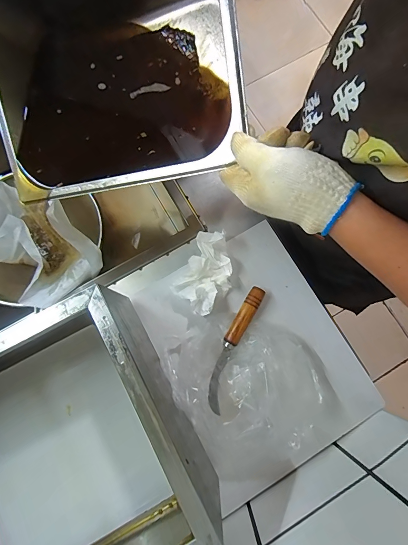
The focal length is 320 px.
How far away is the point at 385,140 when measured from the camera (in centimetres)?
25.0

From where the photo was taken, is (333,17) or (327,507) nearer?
(327,507)

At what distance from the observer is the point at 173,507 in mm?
463

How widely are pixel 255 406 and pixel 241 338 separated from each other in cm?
10.0

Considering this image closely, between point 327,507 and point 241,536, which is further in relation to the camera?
point 241,536

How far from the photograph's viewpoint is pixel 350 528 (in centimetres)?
33.9

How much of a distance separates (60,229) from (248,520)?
52.2cm

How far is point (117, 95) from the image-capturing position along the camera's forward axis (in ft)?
1.549

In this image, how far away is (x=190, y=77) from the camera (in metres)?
0.476

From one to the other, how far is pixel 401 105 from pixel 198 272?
0.324m

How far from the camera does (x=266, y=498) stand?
464 mm

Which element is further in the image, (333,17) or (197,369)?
(333,17)

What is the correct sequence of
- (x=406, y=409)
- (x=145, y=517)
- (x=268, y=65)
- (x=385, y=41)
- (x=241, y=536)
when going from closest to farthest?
1. (x=385, y=41)
2. (x=241, y=536)
3. (x=145, y=517)
4. (x=406, y=409)
5. (x=268, y=65)

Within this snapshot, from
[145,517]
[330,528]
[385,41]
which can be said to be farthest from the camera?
[145,517]

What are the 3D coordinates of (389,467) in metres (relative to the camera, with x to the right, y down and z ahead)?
(0.222, 0.232, 0.380)

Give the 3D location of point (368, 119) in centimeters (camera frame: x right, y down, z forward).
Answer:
(13.2, -12.2, 25.4)

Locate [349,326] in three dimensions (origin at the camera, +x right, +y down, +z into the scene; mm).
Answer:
(809, 300, 1766)

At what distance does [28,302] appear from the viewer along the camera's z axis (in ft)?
1.729

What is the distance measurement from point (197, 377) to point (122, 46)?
0.525 meters

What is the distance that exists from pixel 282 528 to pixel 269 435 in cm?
10.1

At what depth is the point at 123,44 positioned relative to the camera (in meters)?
0.498

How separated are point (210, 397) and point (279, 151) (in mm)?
352

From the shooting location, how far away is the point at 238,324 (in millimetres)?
489
